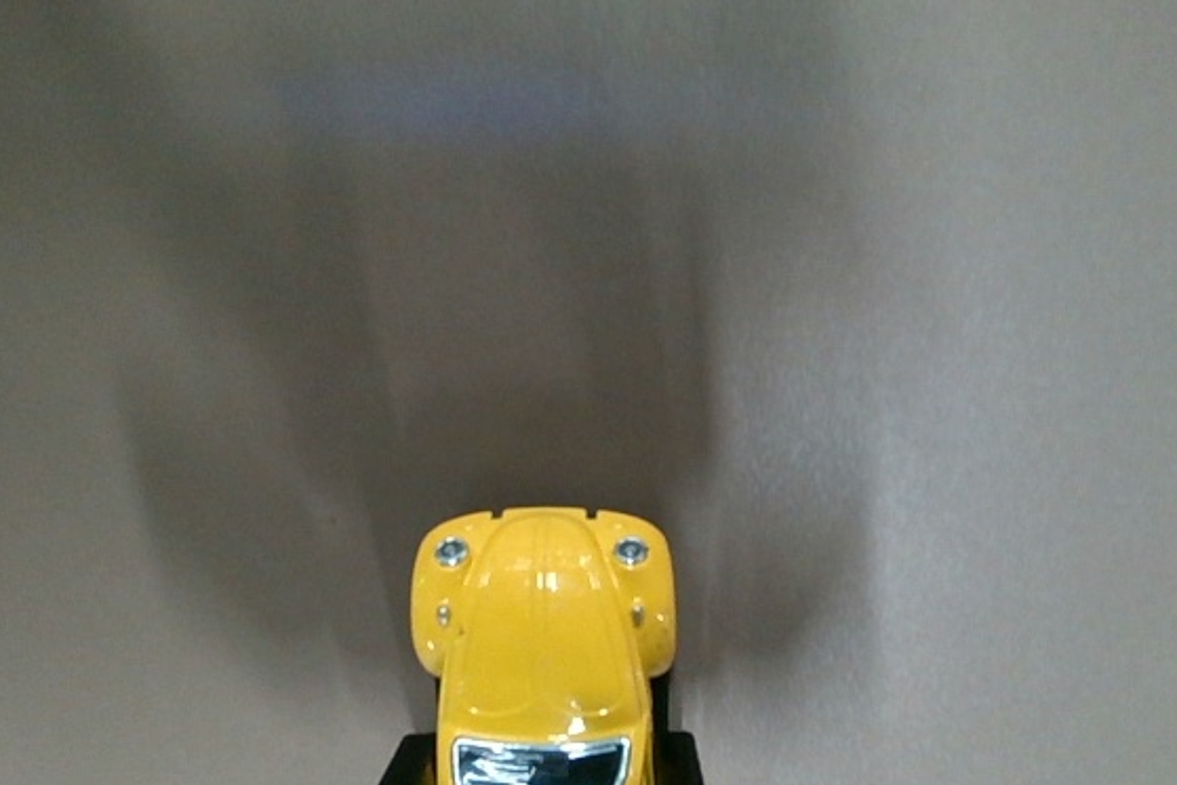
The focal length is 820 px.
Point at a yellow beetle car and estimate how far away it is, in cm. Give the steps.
Position in the image: (544, 630)
Edges: (436, 741), (651, 741)
Apparent span = 651 - 436 = 215 px
True span ≈ 3.4 cm
Depth = focal length · true span / apparent span = 820 · 3.4 / 215 = 13.0 cm
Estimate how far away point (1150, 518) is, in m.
0.146
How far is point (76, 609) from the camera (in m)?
0.164
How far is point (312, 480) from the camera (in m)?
0.157
